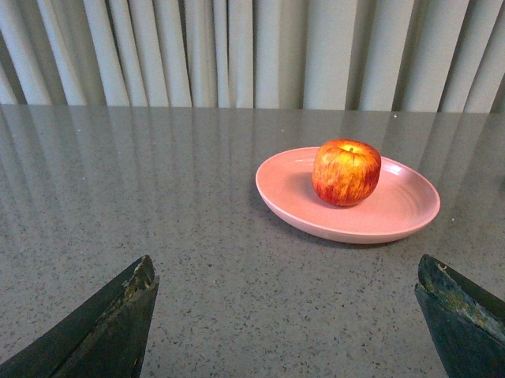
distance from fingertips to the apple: 8.9 in
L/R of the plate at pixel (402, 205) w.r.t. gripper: right
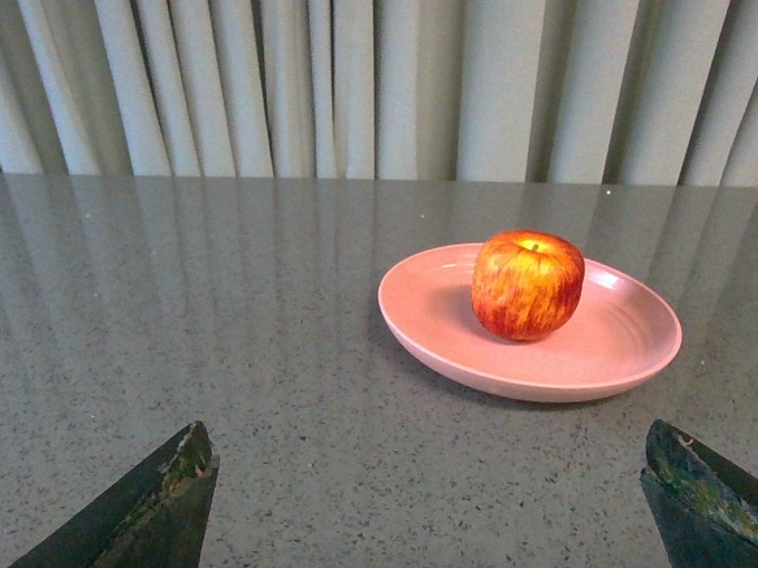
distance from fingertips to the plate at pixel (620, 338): 11.6 in
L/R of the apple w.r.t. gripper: right
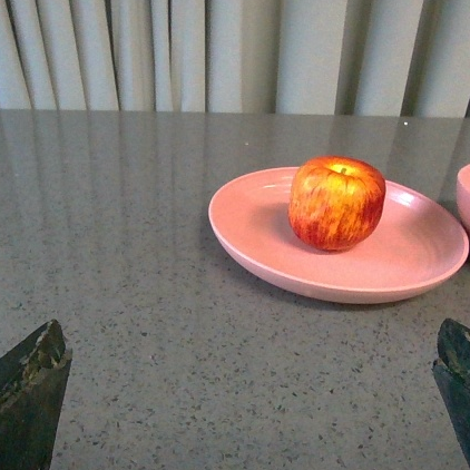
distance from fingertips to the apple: 8.9 in
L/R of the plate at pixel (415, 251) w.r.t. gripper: right
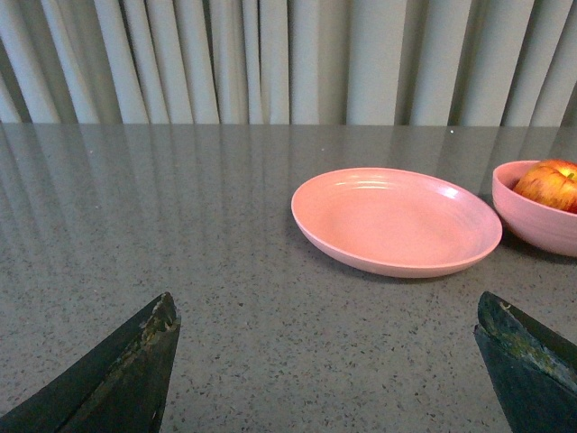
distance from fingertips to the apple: 12.8 in
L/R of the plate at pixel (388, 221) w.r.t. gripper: right
